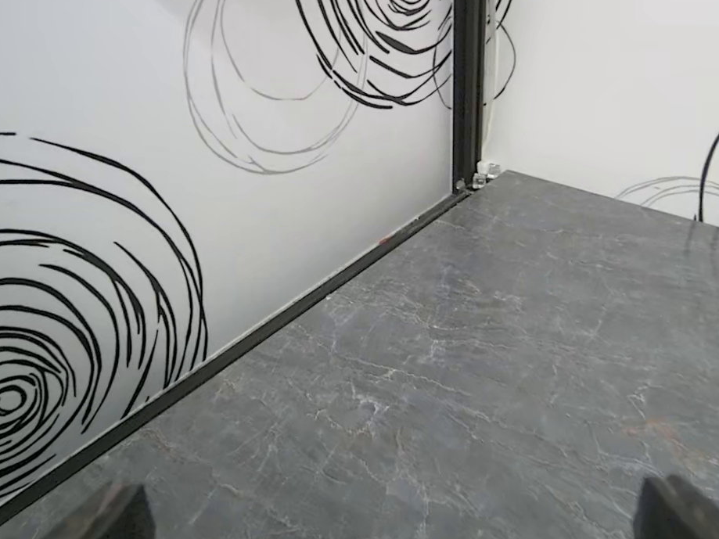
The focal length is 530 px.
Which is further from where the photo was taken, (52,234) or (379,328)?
(379,328)

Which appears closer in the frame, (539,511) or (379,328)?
(539,511)

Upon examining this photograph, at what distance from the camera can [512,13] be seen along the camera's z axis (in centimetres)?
60.0

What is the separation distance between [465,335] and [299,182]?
0.210m

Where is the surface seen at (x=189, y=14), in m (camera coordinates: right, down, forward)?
(-0.124, -0.176, 0.374)

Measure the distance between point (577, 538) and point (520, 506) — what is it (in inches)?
1.24

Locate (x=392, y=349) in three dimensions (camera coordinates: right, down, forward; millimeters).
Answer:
(27, 55, 413)

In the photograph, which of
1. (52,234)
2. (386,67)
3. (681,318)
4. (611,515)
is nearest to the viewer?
(611,515)

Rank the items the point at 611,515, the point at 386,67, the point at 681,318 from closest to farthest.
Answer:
the point at 611,515, the point at 681,318, the point at 386,67

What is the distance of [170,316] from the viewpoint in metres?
0.452

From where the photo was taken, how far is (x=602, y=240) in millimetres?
512

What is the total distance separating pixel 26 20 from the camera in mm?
305

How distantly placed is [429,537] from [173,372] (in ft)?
0.871

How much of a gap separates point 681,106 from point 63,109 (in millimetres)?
562

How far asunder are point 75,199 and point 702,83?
0.572 meters

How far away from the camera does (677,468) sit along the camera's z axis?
31.3cm

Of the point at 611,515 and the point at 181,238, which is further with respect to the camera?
the point at 181,238

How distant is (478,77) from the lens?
2.089 feet

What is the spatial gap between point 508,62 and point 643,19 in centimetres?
16.3

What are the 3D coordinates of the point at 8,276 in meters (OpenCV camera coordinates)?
(-0.222, 0.001, 0.353)

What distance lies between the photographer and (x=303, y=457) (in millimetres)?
344

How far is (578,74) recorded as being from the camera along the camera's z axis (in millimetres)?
576

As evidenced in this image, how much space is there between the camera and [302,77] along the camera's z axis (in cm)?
46.7
